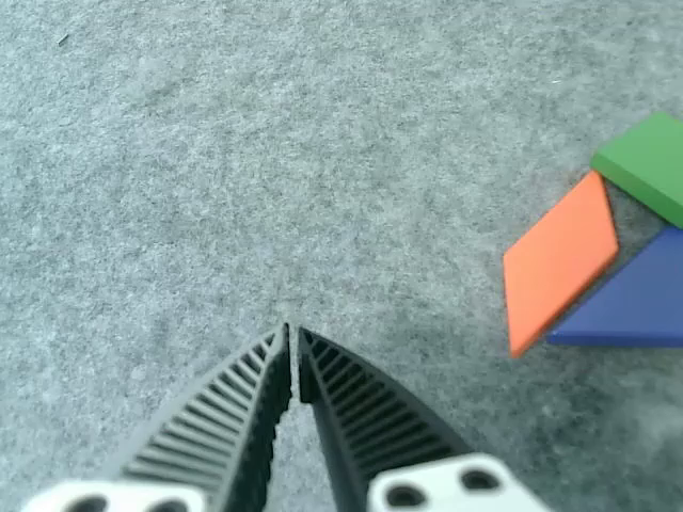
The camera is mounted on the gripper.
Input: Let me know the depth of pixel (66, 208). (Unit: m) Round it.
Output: 0.23
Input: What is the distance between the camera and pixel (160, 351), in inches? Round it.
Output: 8
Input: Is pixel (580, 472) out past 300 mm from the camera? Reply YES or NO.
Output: NO
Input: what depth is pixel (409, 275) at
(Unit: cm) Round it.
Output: 18
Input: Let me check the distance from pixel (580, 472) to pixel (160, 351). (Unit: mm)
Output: 153
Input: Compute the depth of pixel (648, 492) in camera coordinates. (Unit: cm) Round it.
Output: 14
